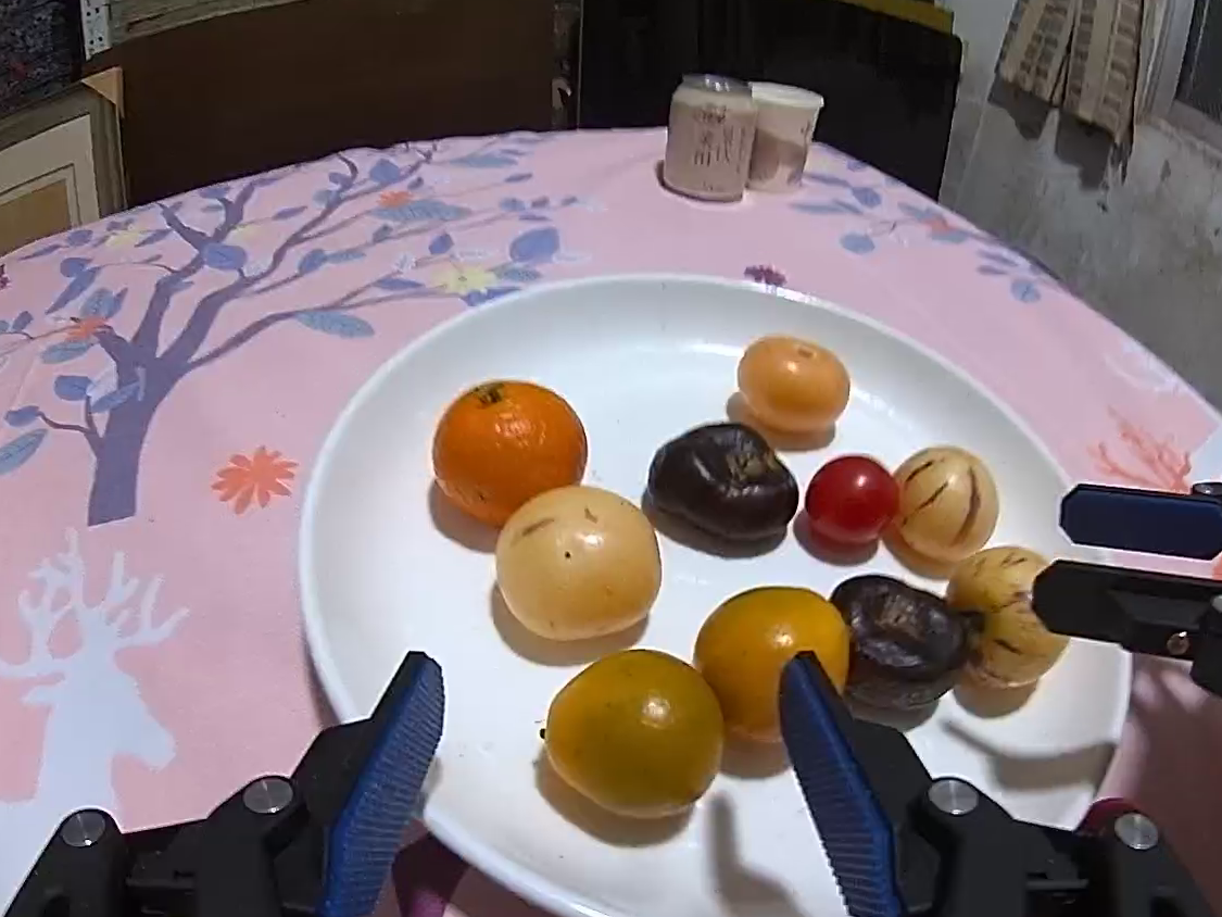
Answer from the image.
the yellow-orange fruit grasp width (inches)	1.4
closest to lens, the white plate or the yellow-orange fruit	yellow-orange fruit
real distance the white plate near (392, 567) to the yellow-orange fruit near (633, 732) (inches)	3.6
